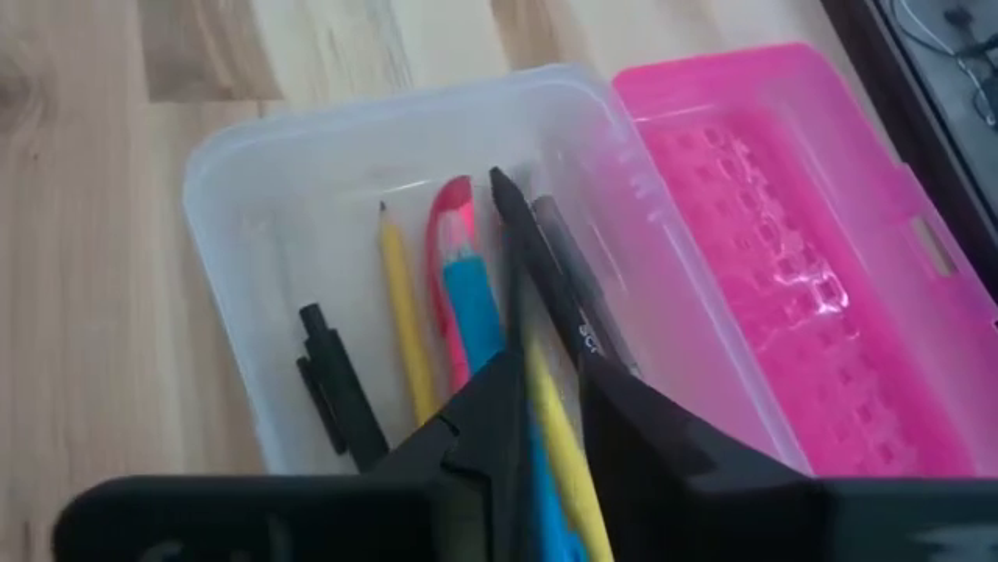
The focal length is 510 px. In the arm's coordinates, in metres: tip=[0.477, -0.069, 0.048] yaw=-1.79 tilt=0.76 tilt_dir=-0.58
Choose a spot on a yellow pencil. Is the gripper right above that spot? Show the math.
Yellow pencil: pixel (549, 422)
Going straight down, the gripper lands at: (475, 402)
Error right in the image: about 0.019 m
Error up in the image: about -0.006 m
Image right, in the arm's axes = (cos(yaw), sin(yaw)) = (cos(-1.79), sin(-1.79)) = (-0.217, -0.976)
Image up, in the arm's axes = (-sin(yaw), cos(yaw)) = (0.976, -0.217)
Move = error right * image right + error up * image up = 0.019 * (-0.217, -0.976) + (-0.006) * (0.976, -0.217) = (-0.010, -0.017) m
Target = tip + move = (0.477, -0.069) + (-0.010, -0.017) = (0.467, -0.086) m
Length of the move = sqrt((-0.010)^2 + (-0.017)^2) = 0.01972 m
Lined up (within 0.02 m)? 0.01972 < 0.02, so yes
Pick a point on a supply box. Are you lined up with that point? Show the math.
Supply box: pixel (251, 188)
Going straight down, the gripper lands at: (475, 402)
Error right in the image: about -0.072 m
Error up in the image: about 0.055 m
Image right, in the arm's axes = (cos(yaw), sin(yaw)) = (cos(-1.79), sin(-1.79)) = (-0.217, -0.976)
Image up, in the arm's axes = (-sin(yaw), cos(yaw)) = (0.976, -0.217)
Move = error right * image right + error up * image up = -0.072 * (-0.217, -0.976) + 0.055 * (0.976, -0.217) = (0.069, 0.058) m
Target = tip + move = (0.477, -0.069) + (0.069, 0.058) = (0.546, -0.011) m
Length of the move = sqrt(0.069^2 + 0.058^2) = 0.090 m
Lined up (within 0.02 m)? 0.090 >= 0.02, so no
